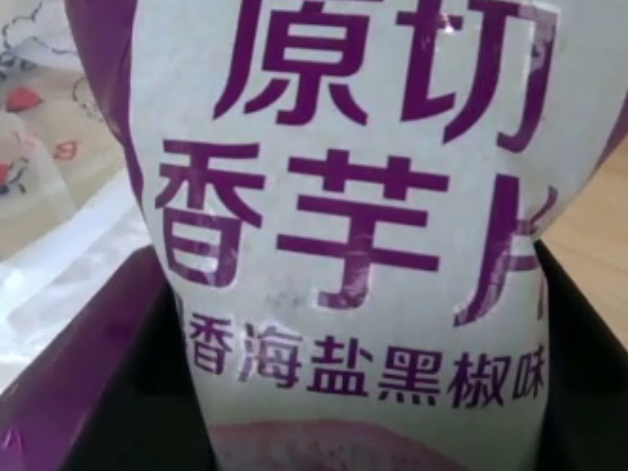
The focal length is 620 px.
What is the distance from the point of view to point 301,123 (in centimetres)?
6.5

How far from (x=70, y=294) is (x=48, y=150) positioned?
18.4 centimetres

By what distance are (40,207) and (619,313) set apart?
0.355 metres

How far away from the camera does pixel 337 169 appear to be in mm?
66

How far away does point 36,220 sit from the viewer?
0.387 meters

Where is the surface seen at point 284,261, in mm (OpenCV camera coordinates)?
(-3, 3, 68)

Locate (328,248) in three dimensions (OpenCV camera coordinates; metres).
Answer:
(0.001, 0.001, 0.067)

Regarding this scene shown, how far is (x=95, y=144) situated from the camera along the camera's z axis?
0.420 m

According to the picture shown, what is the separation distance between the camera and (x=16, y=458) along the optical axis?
11.1 cm

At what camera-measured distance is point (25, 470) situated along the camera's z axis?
0.359ft

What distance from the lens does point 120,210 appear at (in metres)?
0.272

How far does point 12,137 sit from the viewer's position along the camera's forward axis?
42.1 cm

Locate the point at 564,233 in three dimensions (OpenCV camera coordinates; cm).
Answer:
(15.5, -0.1, 38.5)

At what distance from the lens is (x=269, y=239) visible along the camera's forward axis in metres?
0.067
